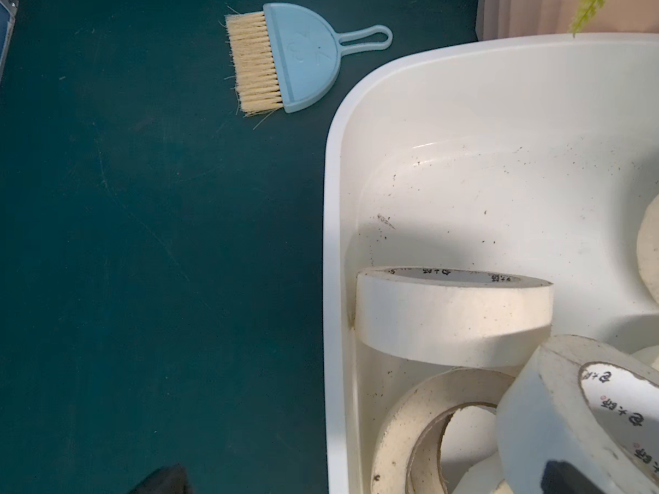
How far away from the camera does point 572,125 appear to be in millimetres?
286

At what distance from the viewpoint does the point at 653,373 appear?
15.3 cm

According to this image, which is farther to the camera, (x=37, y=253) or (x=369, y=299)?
(x=37, y=253)

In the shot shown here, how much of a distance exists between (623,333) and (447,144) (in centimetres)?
19.1

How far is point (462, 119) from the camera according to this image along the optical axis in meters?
0.284

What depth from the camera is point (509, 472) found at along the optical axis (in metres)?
0.132

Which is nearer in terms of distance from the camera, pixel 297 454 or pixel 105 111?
pixel 297 454

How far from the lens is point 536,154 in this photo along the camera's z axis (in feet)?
0.979

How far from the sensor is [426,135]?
0.293m

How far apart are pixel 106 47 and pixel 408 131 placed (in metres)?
0.310

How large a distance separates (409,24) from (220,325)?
315 millimetres

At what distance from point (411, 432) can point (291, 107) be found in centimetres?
26.4

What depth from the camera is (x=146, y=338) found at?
0.959ft

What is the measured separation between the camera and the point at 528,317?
0.550 ft

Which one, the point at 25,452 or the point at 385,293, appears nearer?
the point at 385,293

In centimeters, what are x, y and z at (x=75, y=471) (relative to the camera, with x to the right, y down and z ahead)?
(-17.3, 14.4, 27.1)

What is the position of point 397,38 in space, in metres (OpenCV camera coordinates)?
(0.068, -0.190, 0.353)
